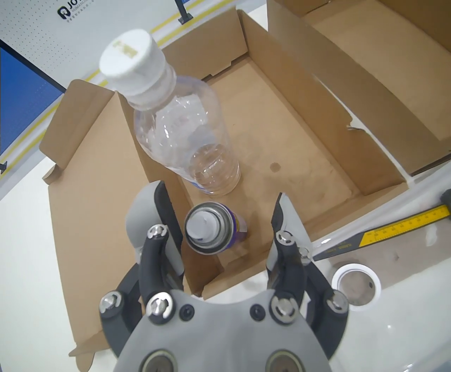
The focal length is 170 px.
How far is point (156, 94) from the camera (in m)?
0.09
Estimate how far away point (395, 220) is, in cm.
18.0
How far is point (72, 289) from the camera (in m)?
0.26
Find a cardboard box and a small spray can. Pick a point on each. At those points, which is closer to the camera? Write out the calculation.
Cardboard box: at (282, 140), depth ≈ 23.5 cm
Small spray can: at (211, 229), depth ≈ 12.3 cm
Compare the depths: 12.3 < 23.5
Closer to the camera: small spray can
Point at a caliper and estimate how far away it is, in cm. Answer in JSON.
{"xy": [397, 225], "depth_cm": 17.3}
